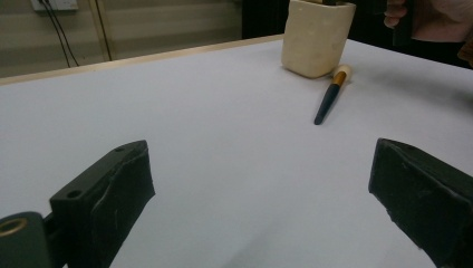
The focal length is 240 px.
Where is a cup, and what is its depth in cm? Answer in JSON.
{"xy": [319, 22], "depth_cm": 34.6}
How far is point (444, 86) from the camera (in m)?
0.409
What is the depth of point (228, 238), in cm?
16.6
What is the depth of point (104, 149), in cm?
23.0
